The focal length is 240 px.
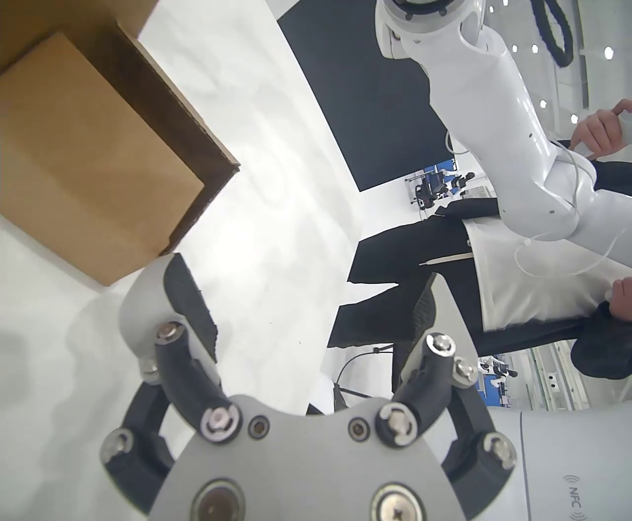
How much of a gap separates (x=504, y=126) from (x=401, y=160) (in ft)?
2.53

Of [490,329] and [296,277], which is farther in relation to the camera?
[490,329]

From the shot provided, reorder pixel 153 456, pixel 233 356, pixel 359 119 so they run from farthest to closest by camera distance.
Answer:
pixel 359 119, pixel 233 356, pixel 153 456

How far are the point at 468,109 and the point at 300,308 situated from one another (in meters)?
0.30

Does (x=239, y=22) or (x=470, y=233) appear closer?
(x=239, y=22)

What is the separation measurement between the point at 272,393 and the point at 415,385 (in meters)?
0.20

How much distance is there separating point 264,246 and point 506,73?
311 mm

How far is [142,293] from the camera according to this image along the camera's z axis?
8.1cm

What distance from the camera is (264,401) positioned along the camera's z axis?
0.735 feet

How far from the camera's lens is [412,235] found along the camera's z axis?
0.72 metres

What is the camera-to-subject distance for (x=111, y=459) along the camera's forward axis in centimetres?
6.1

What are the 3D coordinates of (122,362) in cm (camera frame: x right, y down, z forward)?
(-11.9, 6.4, 14.5)

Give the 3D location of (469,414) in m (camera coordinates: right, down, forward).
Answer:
(0.050, 0.047, 0.070)

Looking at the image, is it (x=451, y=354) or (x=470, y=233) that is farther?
(x=470, y=233)

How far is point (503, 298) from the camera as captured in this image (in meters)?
0.54

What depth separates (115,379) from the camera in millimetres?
140

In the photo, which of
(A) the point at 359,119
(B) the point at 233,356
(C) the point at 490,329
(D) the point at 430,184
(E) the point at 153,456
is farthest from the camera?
(D) the point at 430,184

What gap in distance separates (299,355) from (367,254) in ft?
1.94

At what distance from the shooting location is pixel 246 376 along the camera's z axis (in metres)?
0.22

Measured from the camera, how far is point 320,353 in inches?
12.34

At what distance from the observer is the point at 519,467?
8.21 inches

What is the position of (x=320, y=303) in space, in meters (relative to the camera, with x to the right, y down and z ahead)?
(0.018, 0.058, 0.339)

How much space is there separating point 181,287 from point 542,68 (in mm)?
8209
